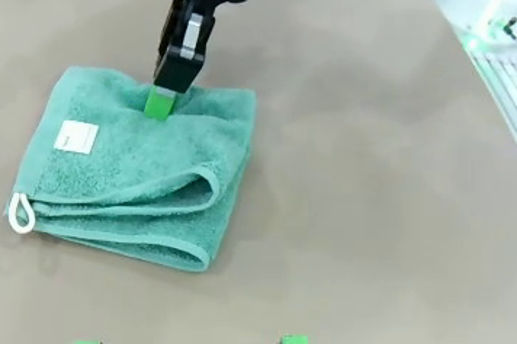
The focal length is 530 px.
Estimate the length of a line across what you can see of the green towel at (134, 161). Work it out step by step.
Real size ≈ 17.6 cm
Opposite edges: (34, 138), (239, 185)
Size in the image = √((239 - 34)² + (185 - 138)²) = 210 px
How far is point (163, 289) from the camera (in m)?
0.379
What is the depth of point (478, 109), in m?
0.510
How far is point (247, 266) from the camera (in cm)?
39.3
